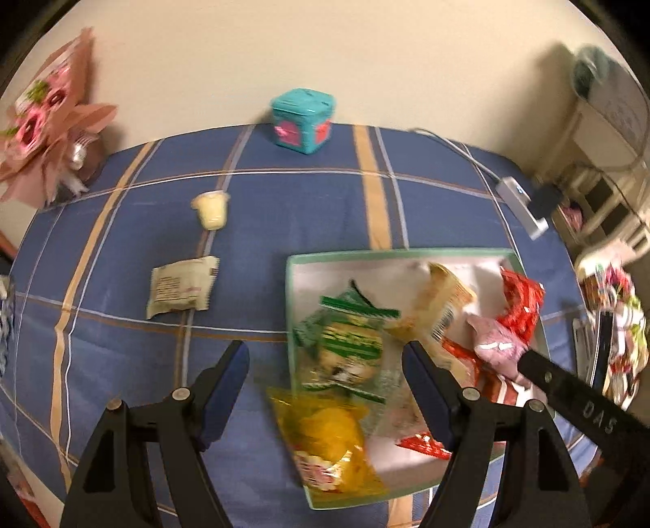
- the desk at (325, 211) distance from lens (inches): 11.8
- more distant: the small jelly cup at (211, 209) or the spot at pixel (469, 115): spot at pixel (469, 115)
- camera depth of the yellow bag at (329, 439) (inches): 5.3
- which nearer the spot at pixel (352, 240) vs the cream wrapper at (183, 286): cream wrapper at (183, 286)
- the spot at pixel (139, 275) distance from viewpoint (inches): 9.7
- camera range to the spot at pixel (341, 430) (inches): 5.5
